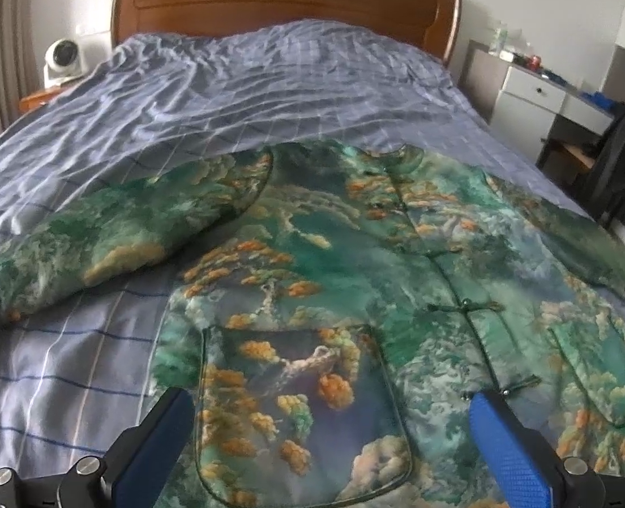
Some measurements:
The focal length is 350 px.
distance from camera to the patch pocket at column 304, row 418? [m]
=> 0.208 m
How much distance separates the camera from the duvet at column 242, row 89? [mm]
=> 922 mm
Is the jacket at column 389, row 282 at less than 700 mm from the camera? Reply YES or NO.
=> YES
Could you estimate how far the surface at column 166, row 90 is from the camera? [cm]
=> 85.9 cm
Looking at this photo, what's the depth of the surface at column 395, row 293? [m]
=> 0.308 m
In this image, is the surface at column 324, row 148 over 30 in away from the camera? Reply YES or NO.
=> NO
